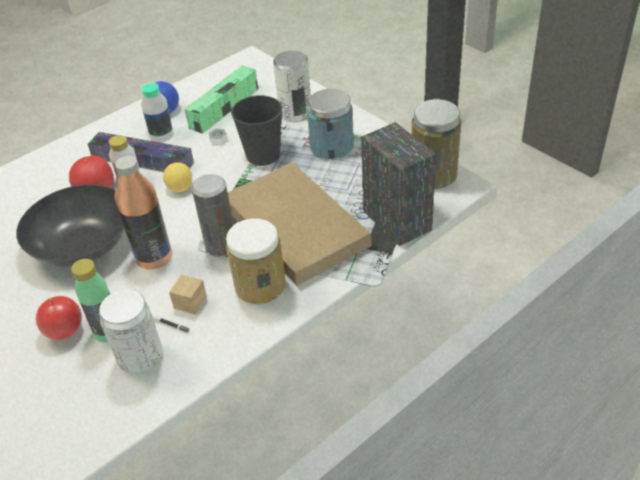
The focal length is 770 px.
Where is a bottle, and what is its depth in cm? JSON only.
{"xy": [141, 216], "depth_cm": 114.6}
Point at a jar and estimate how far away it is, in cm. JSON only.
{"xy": [439, 136], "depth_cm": 123.4}
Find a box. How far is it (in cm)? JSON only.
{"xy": [221, 99], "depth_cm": 148.8}
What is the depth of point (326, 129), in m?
1.34
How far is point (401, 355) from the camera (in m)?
2.04
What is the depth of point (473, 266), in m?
2.25
